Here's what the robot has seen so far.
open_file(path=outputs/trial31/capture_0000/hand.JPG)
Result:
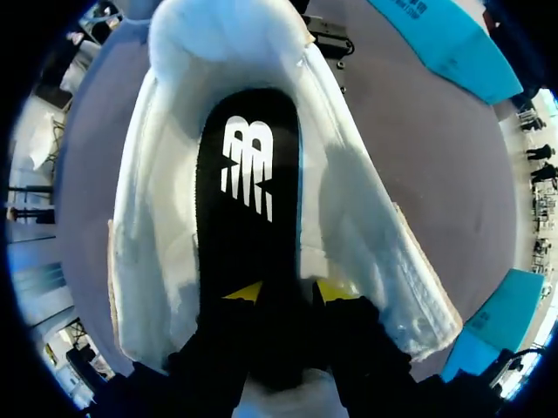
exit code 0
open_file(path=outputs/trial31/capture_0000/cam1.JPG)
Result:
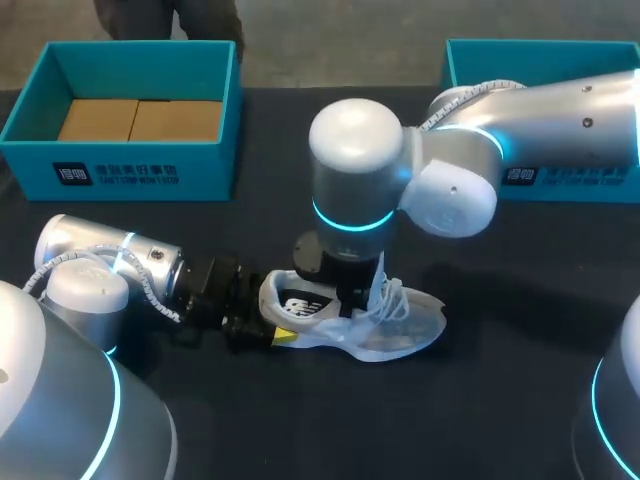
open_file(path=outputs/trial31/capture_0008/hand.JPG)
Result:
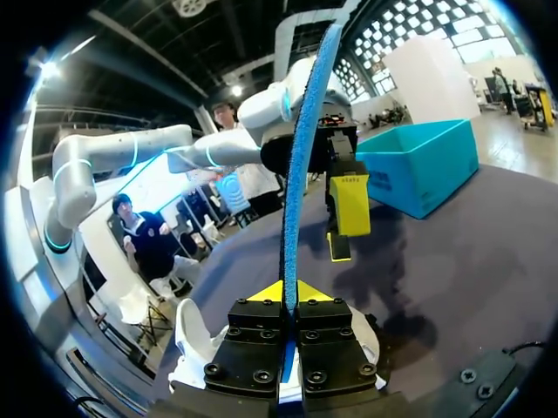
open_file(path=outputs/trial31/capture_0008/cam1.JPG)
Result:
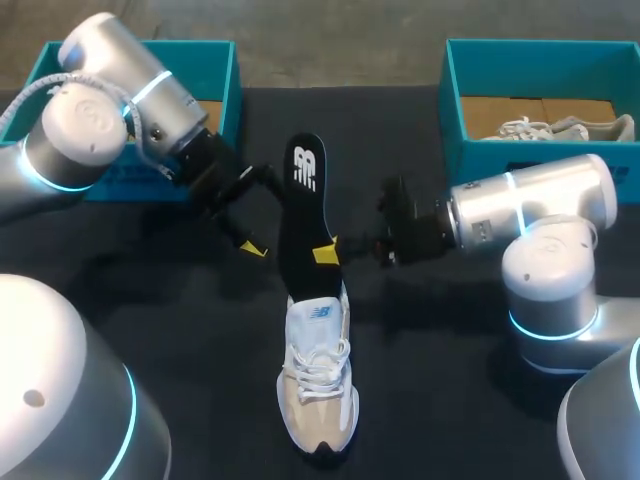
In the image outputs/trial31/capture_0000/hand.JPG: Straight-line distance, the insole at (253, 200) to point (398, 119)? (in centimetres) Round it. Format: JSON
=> {"estimate_cm": 16}
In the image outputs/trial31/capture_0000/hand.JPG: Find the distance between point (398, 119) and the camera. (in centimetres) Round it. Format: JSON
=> {"estimate_cm": 14}
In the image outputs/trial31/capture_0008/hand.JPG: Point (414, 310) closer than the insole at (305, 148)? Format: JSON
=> {"estimate": false}
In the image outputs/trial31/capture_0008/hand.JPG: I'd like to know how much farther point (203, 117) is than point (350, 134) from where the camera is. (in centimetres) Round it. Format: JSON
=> {"estimate_cm": 522}
